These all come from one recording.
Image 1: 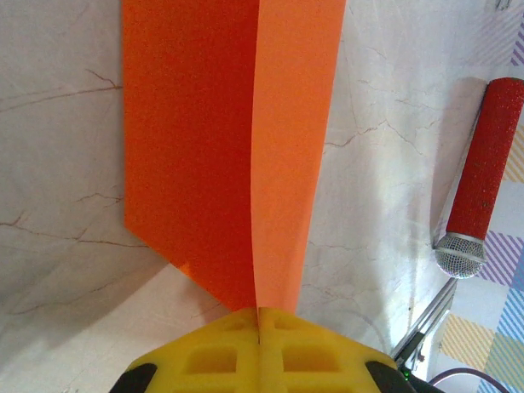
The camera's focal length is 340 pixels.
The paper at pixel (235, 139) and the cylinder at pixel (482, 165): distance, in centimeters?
39.5

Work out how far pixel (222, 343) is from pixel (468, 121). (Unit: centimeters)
40.6

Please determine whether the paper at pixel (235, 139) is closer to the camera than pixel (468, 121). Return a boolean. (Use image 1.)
true

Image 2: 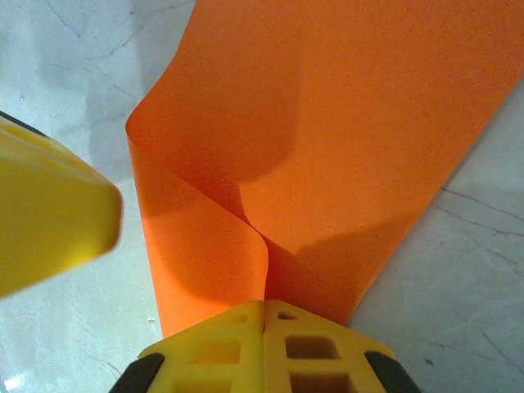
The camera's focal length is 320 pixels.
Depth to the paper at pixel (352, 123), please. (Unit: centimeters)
8.0

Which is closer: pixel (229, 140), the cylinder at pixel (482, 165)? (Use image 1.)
pixel (229, 140)

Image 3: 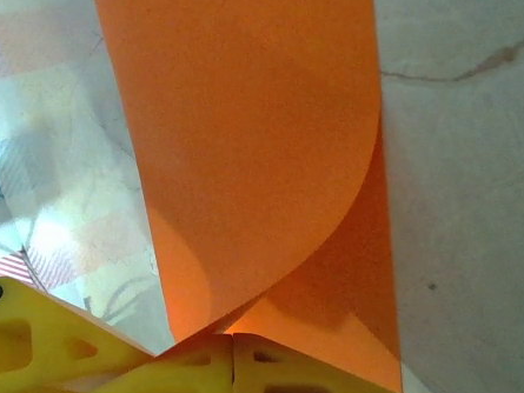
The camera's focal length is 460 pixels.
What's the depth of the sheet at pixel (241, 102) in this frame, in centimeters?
9.9

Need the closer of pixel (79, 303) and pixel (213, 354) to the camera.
pixel (213, 354)

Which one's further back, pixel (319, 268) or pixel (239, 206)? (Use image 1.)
pixel (319, 268)

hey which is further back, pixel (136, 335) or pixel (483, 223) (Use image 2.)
pixel (136, 335)

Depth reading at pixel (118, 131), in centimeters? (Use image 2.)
13.2

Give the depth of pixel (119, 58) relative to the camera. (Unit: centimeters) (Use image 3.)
14.2

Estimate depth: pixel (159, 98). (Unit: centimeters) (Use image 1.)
8.1

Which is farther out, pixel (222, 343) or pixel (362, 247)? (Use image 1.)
pixel (362, 247)

